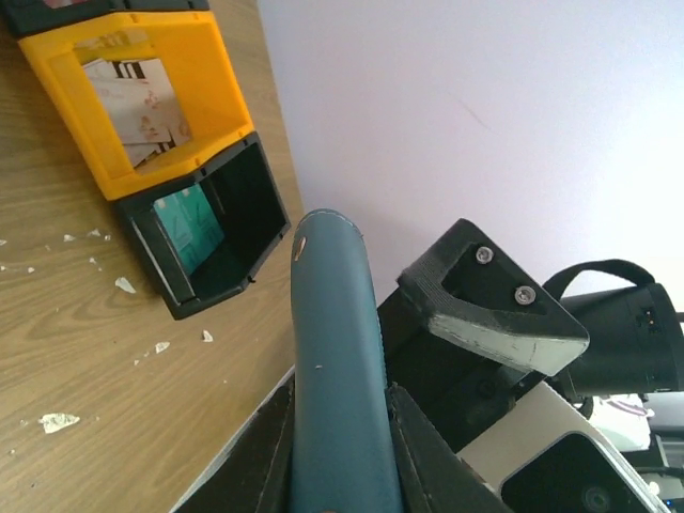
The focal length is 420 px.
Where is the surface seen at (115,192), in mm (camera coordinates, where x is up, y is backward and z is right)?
(54, -328, -177)

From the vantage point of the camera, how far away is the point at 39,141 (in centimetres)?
31.1

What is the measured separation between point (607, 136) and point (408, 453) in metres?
0.714

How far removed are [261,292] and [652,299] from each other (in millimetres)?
460

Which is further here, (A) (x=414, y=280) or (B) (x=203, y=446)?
(B) (x=203, y=446)

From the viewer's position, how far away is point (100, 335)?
34.0cm

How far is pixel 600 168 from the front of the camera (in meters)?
0.636

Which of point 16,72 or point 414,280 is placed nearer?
point 414,280

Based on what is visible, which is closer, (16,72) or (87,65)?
(16,72)

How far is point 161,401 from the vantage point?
391mm

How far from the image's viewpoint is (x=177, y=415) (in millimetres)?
409

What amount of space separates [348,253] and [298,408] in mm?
39

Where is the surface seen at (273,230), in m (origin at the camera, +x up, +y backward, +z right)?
(0.036, -0.497, -0.080)

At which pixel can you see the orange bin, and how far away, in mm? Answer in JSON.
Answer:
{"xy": [215, 87], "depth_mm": 436}

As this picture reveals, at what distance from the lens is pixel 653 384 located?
209mm

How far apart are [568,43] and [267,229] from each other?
0.518m

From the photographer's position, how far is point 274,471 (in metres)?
0.063

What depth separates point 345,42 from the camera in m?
0.703
